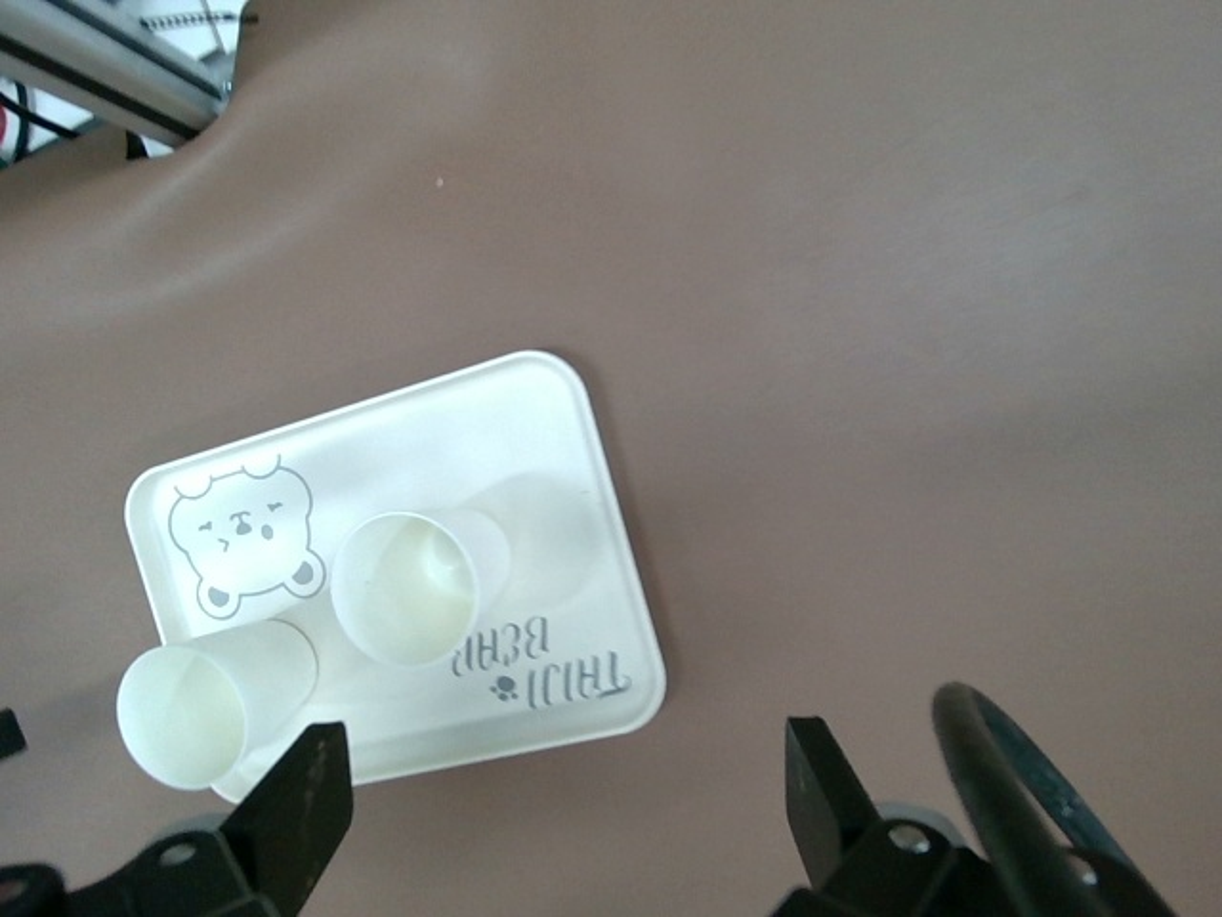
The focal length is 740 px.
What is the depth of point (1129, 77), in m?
0.352
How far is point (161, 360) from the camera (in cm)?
45.1
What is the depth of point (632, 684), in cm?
41.5
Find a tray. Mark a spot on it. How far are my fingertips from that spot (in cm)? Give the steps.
Where the fingertips would meet: pixel (567, 730), depth ≈ 16.4 cm
Tray: pixel (575, 428), depth ≈ 40.9 cm
Ahead = object depth − fingertip depth = 40.9 − 16.4 = 24.5 cm
Right of the fingertips ≈ -1.2 cm
Down from the fingertips ≈ -7.8 cm
Straight-line distance = √(ahead² + right² + down²) = √(24.5² + (-1.2)² + (-7.8)²) = 25.7 cm
